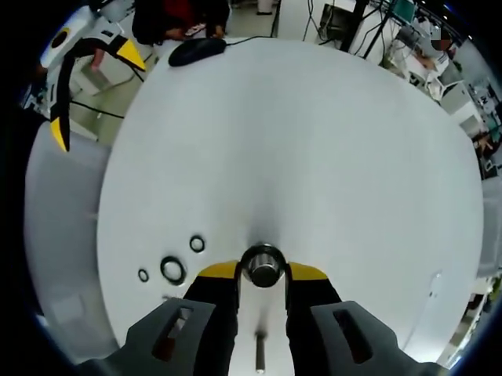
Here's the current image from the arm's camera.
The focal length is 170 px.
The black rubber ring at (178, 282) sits 15.3 cm from the camera.
